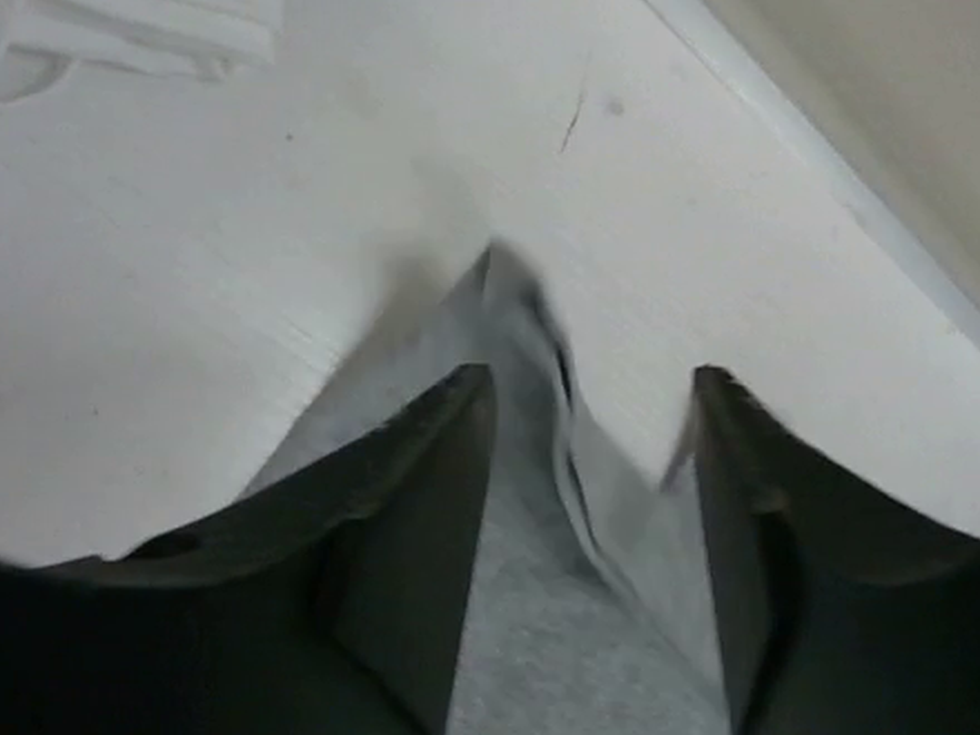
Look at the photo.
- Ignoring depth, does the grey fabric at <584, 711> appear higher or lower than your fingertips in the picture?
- Lower.
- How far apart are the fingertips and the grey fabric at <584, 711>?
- 192 mm.
